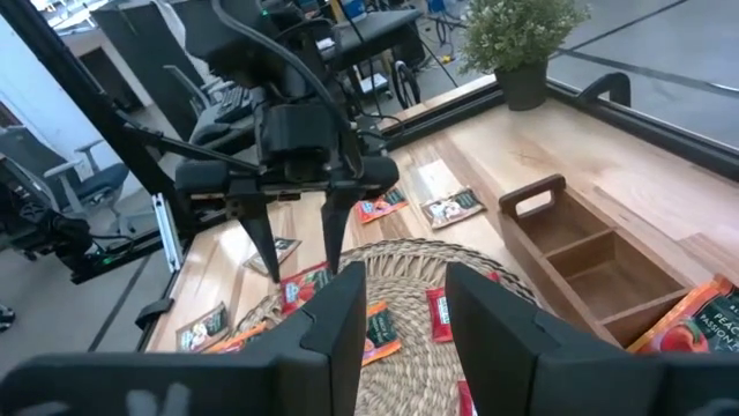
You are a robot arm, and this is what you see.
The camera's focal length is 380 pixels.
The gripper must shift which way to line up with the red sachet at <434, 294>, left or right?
right

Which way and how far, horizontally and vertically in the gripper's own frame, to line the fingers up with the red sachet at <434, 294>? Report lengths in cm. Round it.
right: 6, down: 16

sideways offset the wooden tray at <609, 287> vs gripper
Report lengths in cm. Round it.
right: 20

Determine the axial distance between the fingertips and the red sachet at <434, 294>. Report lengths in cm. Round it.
24

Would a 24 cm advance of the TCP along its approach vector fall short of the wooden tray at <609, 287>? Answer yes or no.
no

